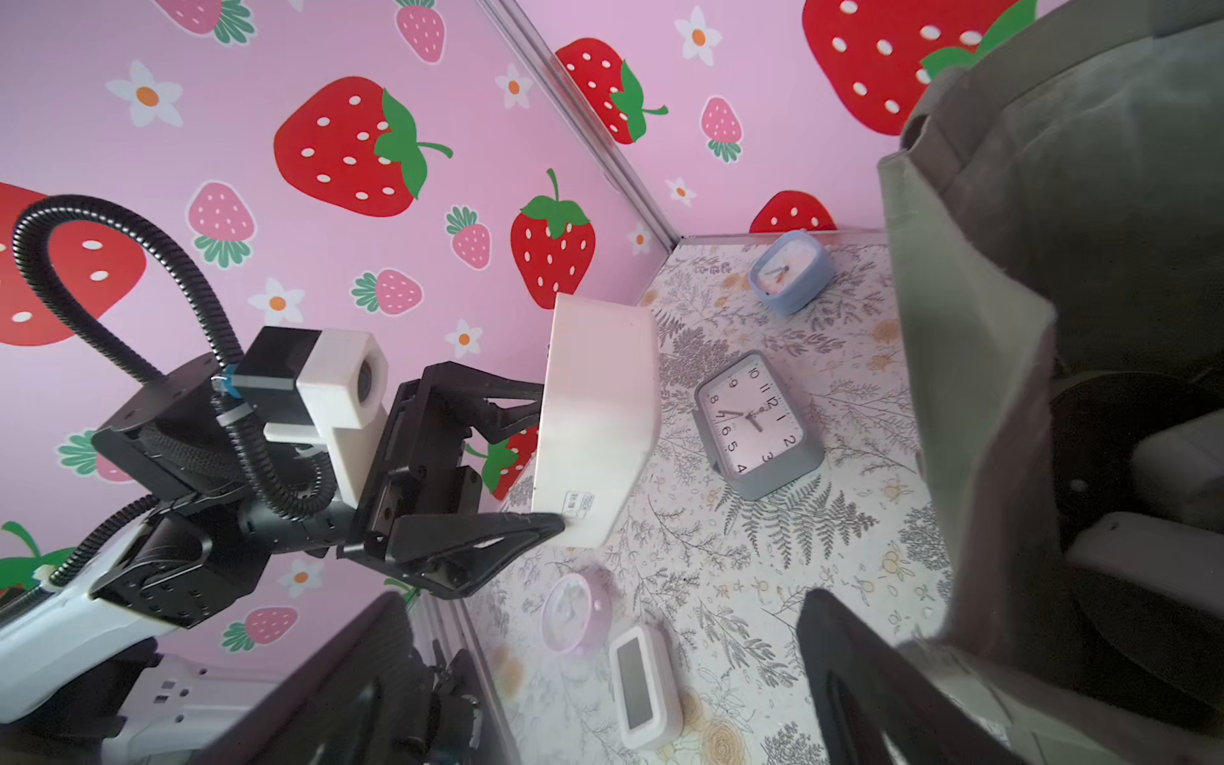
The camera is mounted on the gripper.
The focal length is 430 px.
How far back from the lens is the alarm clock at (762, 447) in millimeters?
455

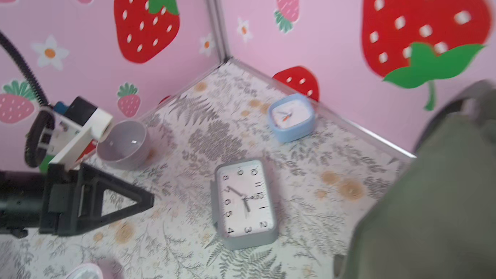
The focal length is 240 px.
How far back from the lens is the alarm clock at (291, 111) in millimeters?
526

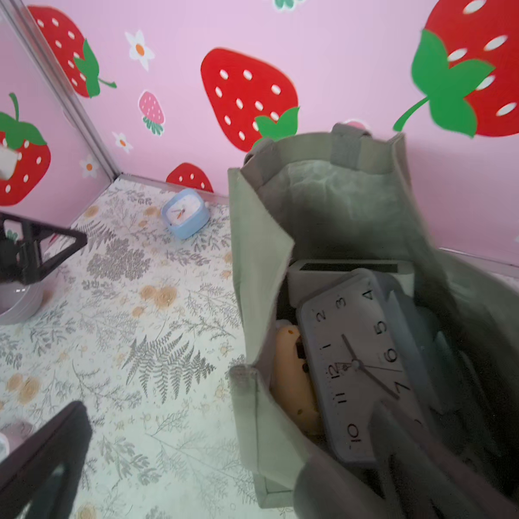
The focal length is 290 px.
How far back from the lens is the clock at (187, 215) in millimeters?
614

